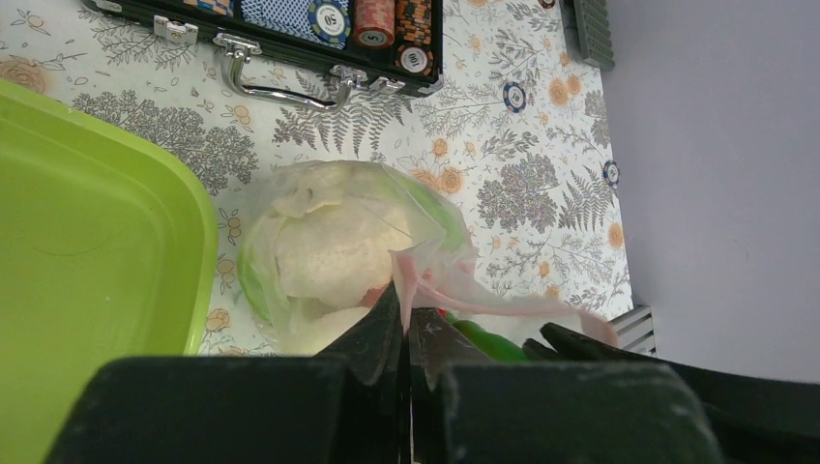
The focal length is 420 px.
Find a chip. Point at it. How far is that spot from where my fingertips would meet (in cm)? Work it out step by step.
Where the fingertips would meet: pixel (405, 288), depth ≈ 14.9 cm
Chip: pixel (334, 26), depth ≈ 37.2 cm
Forward = object depth - fingertip depth = 37.2 - 14.9 = 22.3 cm
Right of the fingertips ≈ -6.8 cm
Down from the fingertips ≈ -20.8 cm
Total distance = √(forward² + right² + down²) = √(22.3² + (-6.8)² + (-20.8)²) = 31.2 cm
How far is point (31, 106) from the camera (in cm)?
21.9
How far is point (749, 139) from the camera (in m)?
0.542
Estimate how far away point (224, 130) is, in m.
0.346
